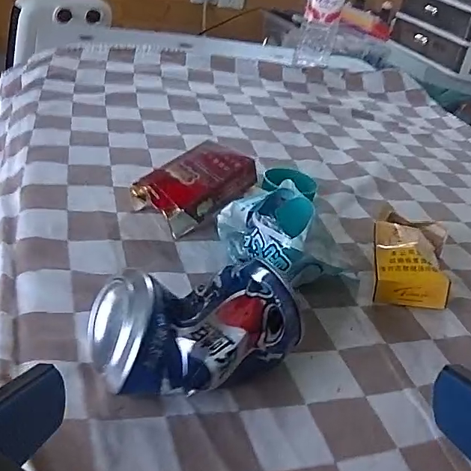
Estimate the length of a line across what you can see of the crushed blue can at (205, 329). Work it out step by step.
Real span ~ 10.6 cm
Endpoints: (87, 341), (301, 320)
Span in the image = sqrt((301 - 87)**2 + (341 - 320)**2) = 215 px
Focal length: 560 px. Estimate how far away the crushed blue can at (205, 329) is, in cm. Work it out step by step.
Depth = focal length * real span / span in the image = 560 * 10.6 / 215 = 27.6 cm
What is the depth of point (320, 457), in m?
0.252
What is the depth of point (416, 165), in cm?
64.4
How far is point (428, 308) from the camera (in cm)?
38.3
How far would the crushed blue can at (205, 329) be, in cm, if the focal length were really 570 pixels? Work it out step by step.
Depth = focal length * real span / span in the image = 570 * 10.6 / 215 = 28.1 cm
